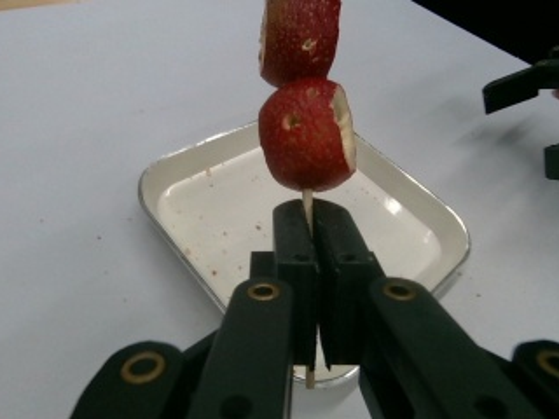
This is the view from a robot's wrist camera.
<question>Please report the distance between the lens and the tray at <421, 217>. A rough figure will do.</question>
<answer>approx. 0.24 m</answer>
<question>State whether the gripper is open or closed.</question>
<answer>Closed on the skewer</answer>
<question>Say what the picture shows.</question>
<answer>The picture shows a black gripper holding a skewer of red fruit in front of a shallow tray on a white surface.</answer>
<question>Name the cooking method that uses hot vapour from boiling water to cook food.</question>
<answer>Steaming</answer>
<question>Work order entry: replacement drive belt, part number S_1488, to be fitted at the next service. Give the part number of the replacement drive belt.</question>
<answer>The part number is S_1488.</answer>
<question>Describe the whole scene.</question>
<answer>A black gripper holds a thin wooden skewer with two red pieces of fruit, which show pale patches at their edges. Behind it, a shallow, light-coloured tray with a metallic rim rests on a white surface scattered with small specks. Part of another dark object is visible at the right edge.</answer>
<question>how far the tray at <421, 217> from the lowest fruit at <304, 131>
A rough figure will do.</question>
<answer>approx. 0.18 m</answer>
